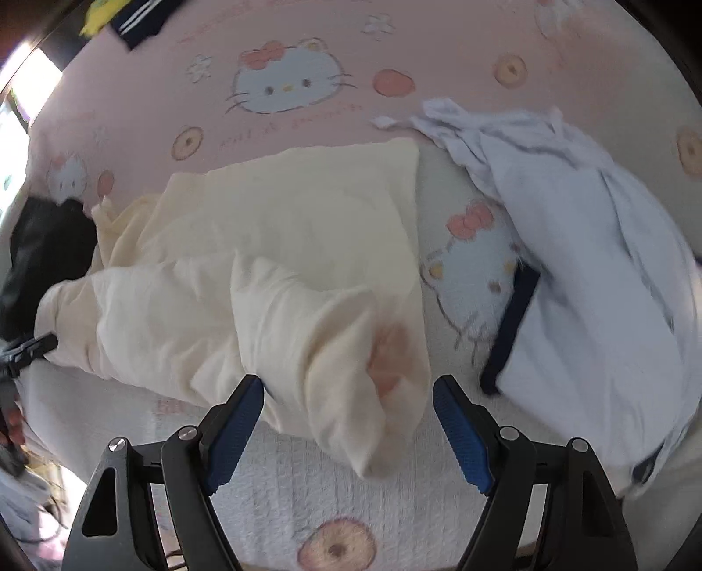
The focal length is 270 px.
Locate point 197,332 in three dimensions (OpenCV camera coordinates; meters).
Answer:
(-0.099, 0.020, 0.155)

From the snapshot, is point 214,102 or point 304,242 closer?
point 304,242

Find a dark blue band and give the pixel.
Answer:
(511,325)

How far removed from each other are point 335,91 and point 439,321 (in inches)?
13.24

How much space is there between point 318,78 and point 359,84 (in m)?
0.061

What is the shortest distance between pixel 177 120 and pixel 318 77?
241 millimetres

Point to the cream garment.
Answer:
(351, 360)

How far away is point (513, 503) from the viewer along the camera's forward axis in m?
0.043

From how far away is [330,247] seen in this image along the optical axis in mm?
198

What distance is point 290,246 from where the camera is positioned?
0.202 meters

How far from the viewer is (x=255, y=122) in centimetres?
30.0

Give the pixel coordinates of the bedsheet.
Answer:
[306, 131]

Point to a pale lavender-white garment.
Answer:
(592, 246)

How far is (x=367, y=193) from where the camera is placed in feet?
0.704

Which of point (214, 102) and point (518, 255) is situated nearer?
point (518, 255)

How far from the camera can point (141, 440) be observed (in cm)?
17.3

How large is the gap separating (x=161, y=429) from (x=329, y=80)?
46.5cm

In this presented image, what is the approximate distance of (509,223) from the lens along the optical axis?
0.654 ft

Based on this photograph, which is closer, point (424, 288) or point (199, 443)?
point (199, 443)

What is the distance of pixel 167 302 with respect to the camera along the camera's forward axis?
15.6 cm

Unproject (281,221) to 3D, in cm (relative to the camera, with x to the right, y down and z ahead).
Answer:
(-5.8, -6.4, 21.2)
